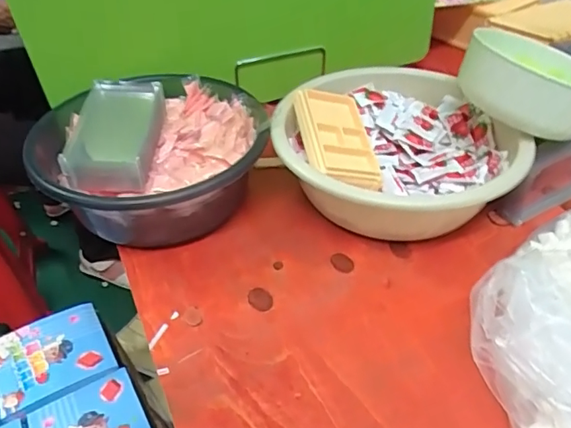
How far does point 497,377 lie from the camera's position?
384mm

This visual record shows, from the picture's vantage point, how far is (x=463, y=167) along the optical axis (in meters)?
0.602

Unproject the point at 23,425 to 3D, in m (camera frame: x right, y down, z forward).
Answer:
(-0.364, 0.293, 0.704)

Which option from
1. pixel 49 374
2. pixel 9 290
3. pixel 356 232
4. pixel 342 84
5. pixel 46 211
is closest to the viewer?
pixel 356 232

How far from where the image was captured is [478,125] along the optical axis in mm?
633

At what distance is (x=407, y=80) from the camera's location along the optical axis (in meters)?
0.694

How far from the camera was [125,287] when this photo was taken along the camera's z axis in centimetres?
140.4

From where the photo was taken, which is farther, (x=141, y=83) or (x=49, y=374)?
(x=49, y=374)

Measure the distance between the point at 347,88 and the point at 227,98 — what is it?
0.531ft

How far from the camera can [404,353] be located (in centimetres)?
46.8

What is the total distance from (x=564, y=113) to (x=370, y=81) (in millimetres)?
256

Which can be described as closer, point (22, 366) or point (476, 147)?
point (476, 147)

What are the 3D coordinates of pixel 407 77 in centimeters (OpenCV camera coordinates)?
(16.6, -18.6, 69.1)

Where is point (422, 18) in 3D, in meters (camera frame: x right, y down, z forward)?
(0.214, -0.305, 0.793)

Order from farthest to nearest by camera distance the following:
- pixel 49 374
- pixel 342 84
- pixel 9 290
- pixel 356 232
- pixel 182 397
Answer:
pixel 9 290, pixel 49 374, pixel 342 84, pixel 356 232, pixel 182 397

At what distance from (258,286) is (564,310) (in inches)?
11.02

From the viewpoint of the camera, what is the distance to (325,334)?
0.486 m

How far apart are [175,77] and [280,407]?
17.13 inches

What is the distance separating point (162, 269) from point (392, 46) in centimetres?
52.1

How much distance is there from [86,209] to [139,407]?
0.349 metres

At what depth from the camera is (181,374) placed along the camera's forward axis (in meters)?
0.455

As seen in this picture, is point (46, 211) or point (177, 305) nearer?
point (177, 305)

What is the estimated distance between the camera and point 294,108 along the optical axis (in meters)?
0.618
